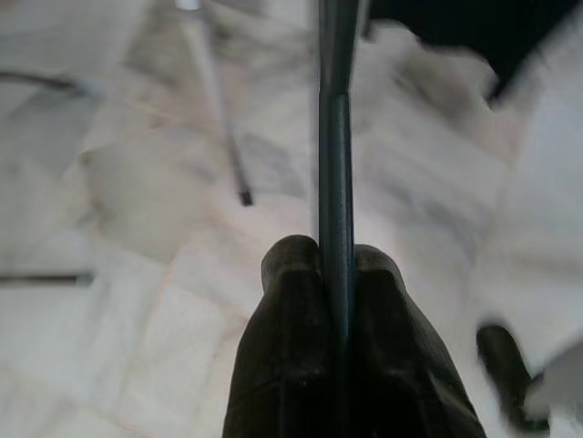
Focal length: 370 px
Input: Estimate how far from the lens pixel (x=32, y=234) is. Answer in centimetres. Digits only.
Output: 81.5
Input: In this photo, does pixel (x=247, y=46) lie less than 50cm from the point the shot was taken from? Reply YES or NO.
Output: NO
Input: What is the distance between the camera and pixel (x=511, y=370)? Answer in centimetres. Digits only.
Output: 60.1
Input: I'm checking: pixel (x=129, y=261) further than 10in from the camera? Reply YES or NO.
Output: YES
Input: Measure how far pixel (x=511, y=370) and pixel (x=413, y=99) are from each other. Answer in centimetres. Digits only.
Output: 58.7
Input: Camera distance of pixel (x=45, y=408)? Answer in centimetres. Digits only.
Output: 67.0
